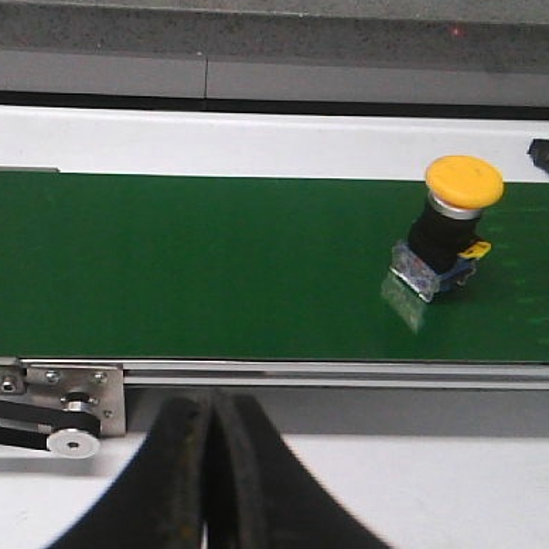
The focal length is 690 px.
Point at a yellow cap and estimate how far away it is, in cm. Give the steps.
Location: (467, 183)
Endpoints: (426, 182), (503, 182)
Span in pixels = 503 − 426 = 77 px
Actual span ≈ 3.7 cm
Distance = focal length × actual span ÷ span in pixels = 690 × 3.7 ÷ 77 = 33.2 cm
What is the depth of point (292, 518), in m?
0.075
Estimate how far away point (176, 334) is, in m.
0.364
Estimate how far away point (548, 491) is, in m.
0.389
